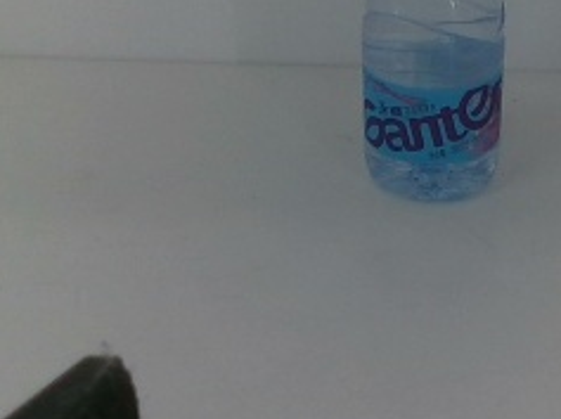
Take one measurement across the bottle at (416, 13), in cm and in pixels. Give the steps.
Actual span ≈ 6.3 cm
Edges: (365, 13), (503, 13)
Span in pixels = 503 − 365 = 138 px
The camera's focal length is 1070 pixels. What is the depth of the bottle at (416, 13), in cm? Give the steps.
Depth = focal length × actual span ÷ span in pixels = 1070 × 6.3 ÷ 138 = 48.8 cm
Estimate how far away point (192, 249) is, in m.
0.471
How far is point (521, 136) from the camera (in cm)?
57.9
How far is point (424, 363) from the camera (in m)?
0.406
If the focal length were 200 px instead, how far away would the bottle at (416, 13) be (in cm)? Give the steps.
Depth = focal length × actual span ÷ span in pixels = 200 × 6.3 ÷ 138 = 9.1 cm
